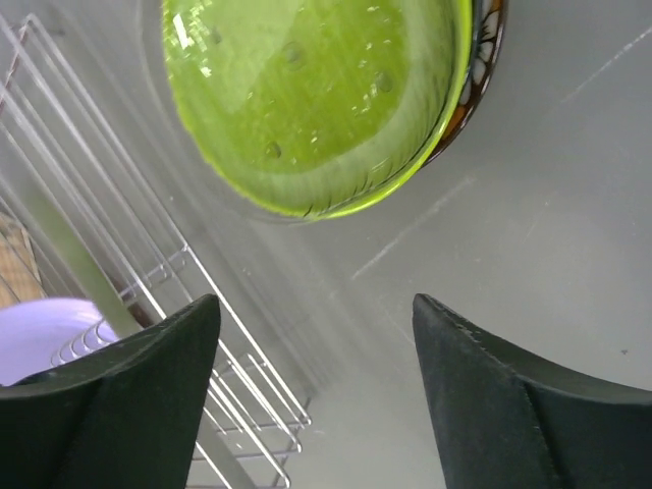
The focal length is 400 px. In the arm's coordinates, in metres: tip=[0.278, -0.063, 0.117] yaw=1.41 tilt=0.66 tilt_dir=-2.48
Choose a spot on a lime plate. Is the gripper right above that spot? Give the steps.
Lime plate: at (316, 102)
Spot straight below the gripper: (407, 215)
Error right in the picture: about -0.037 m
Error up in the picture: about 0.063 m
Picture right, in the arm's axes = (cos(yaw), sin(yaw)) = (cos(1.41), sin(1.41)) = (0.160, 0.987)
Picture up, in the arm's axes = (-sin(yaw), cos(yaw)) = (-0.987, 0.160)
Move = error right * picture right + error up * picture up = -0.037 * (0.160, 0.987) + 0.063 * (-0.987, 0.160) = (-0.068, -0.026) m
Goal = tip + move = (0.278, -0.063) + (-0.068, -0.026) = (0.210, -0.089) m
Length of the move = sqrt((-0.068)^2 + (-0.026)^2) = 0.073 m
Lined up (within 0.02 m)? 0.073 >= 0.02, so no
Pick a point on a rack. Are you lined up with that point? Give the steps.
Rack: at (66, 162)
Spot straight below the gripper: (407, 215)
Error right in the picture: about -0.329 m
Error up in the picture: about -0.009 m (measured parallel to the ground, though from here the point appears above the landing spot)
Picture right, in the arm's axes = (cos(yaw), sin(yaw)) = (cos(1.41), sin(1.41)) = (0.160, 0.987)
Picture up, in the arm's axes = (-sin(yaw), cos(yaw)) = (-0.987, 0.160)
Move = error right * picture right + error up * picture up = -0.329 * (0.160, 0.987) + (-0.009) * (-0.987, 0.160) = (-0.044, -0.326) m
Goal = tip + move = (0.278, -0.063) + (-0.044, -0.326) = (0.234, -0.389) m
Length of the move = sqrt((-0.044)^2 + (-0.326)^2) = 0.329 m
Lined up (within 0.02 m)? 0.329 >= 0.02, so no
